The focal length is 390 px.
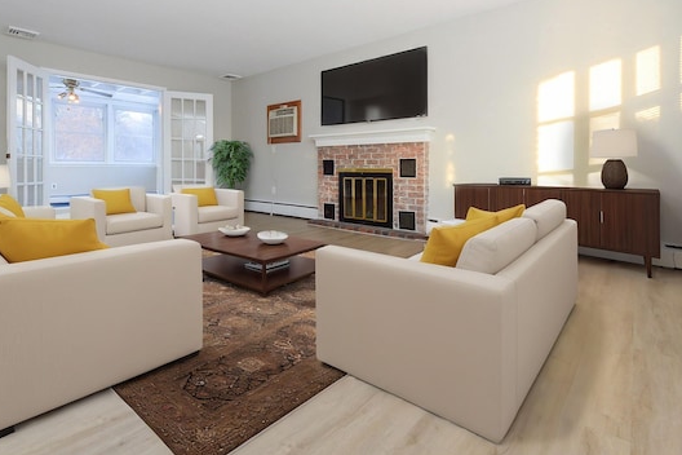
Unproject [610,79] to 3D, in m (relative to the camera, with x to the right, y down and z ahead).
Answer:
(2.56, -1.41, 3.62)

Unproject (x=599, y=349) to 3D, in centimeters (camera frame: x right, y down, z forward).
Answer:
(130, 61, 192)

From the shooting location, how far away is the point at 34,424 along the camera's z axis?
1375 mm

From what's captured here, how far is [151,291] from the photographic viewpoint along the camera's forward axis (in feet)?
5.38

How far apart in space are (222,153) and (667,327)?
22.2 feet

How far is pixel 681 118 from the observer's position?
3.27 m

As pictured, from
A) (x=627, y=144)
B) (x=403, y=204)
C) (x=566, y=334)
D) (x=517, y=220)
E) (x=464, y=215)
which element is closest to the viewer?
(x=517, y=220)

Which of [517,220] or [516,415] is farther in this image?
[517,220]

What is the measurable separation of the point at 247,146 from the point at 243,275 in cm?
516

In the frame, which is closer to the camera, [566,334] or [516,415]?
[516,415]

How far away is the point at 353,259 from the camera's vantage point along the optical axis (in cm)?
159

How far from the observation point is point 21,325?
1306mm

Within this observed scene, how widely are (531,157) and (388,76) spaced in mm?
2270

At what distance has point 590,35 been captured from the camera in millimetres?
3720

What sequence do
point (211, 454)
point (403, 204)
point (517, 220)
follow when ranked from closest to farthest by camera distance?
1. point (211, 454)
2. point (517, 220)
3. point (403, 204)

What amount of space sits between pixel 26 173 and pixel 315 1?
428 centimetres

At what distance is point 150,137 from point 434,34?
26.0 feet

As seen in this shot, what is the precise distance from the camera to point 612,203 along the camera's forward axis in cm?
324

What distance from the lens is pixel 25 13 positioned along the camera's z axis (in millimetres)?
4537

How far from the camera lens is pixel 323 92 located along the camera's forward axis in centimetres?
623

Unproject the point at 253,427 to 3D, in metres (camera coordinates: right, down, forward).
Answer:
(-0.30, 0.68, 1.35)

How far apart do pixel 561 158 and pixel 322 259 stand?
11.1 feet

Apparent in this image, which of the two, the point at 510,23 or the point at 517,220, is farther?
the point at 510,23
